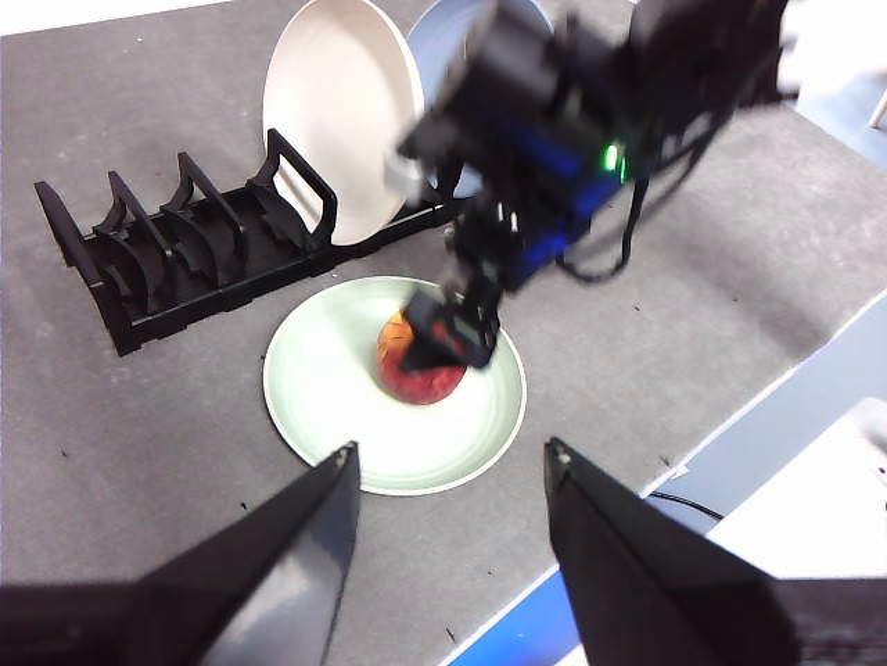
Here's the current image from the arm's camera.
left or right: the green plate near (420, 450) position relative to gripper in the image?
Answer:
left
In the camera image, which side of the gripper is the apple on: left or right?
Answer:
left
